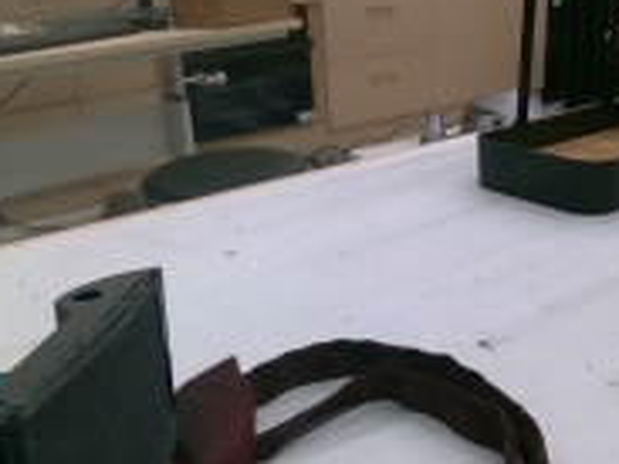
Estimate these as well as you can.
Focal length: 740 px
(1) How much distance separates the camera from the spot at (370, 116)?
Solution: 311.9 centimetres
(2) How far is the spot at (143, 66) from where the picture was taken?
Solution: 206.3 centimetres
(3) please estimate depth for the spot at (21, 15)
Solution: 238.1 centimetres
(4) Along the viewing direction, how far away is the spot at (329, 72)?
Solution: 295.4 centimetres
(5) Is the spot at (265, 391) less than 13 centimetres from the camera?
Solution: No
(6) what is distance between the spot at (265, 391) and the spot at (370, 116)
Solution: 293.8 centimetres
